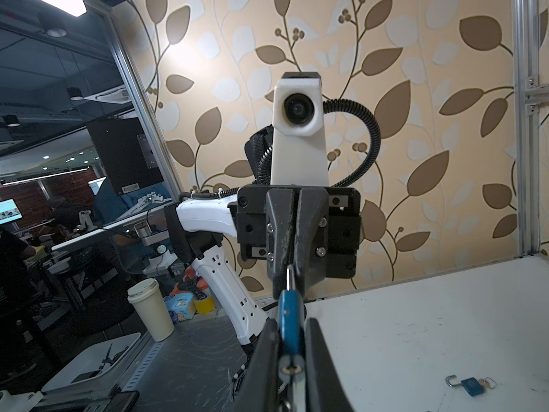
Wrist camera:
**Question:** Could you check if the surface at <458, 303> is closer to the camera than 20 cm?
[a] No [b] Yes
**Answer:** [a]

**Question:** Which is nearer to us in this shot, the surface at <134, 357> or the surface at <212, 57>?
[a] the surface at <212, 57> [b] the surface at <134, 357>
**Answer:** [a]

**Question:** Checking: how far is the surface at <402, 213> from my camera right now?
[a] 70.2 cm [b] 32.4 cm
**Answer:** [a]

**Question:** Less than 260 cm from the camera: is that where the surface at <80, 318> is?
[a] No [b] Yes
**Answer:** [b]

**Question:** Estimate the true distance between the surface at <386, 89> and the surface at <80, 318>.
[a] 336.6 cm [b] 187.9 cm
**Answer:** [b]

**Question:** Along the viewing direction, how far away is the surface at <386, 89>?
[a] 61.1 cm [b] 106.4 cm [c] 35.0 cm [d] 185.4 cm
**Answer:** [a]

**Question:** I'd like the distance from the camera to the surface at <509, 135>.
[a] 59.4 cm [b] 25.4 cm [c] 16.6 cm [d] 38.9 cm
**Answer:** [a]

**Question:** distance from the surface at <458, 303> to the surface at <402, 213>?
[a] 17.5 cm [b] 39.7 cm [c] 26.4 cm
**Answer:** [c]

